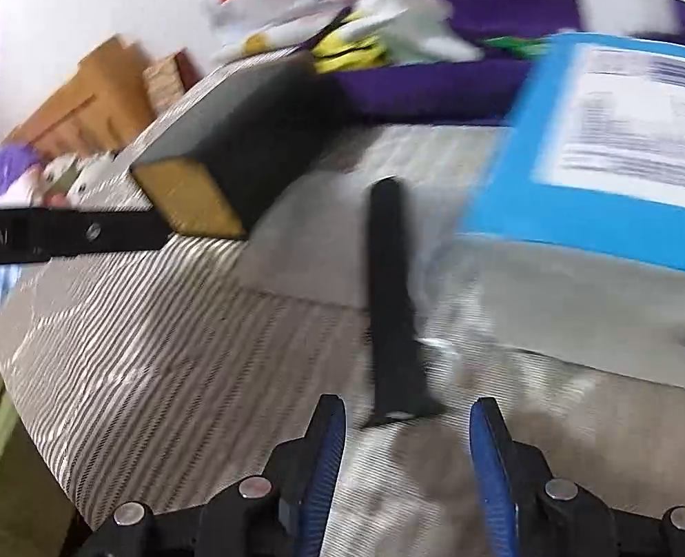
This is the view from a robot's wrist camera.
<question>The strap at (389, 300) and the tissue pack at (637, 162): which is further from the camera? Use a full sentence.</question>
<answer>Looking at the strap at (389, 300) and the tissue pack at (637, 162), the one further back is the strap.</answer>
<question>If I drew a straight line from the tissue pack at (637, 162) to the strap at (389, 300), how long would it be? Use a full sentence.</question>
<answer>The distance from the tissue pack at (637, 162) to the strap at (389, 300) is 0.108 m.</answer>
<question>does pixel (116, 78) exceed 2 m in distance from the camera</question>
<answer>no</answer>
<question>Estimate how far from the lens pixel (153, 453) is. Use a full sentence.</question>
<answer>The camera sees pixel (153, 453) at a depth of 0.171 m.</answer>
<question>In this picture, how far from the camera is pixel (260, 523)? Use a full sentence.</question>
<answer>From the viewpoint of this photo, pixel (260, 523) is 0.072 m away.</answer>
<question>Find the depth of pixel (395, 372). Use a full sentence.</question>
<answer>Pixel (395, 372) appears at a camera distance of 0.148 m.</answer>
